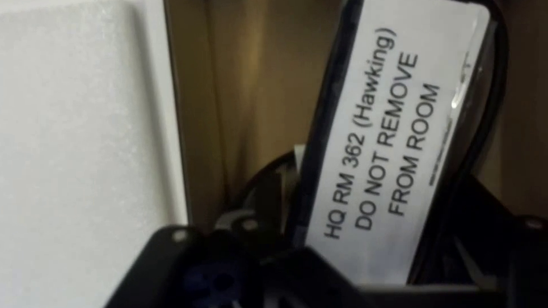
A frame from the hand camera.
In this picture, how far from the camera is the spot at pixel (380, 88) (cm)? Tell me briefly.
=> That's 13.1 cm.
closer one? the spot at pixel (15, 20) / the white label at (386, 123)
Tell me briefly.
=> The white label at (386, 123), it seems.
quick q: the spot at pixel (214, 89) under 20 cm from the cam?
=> yes
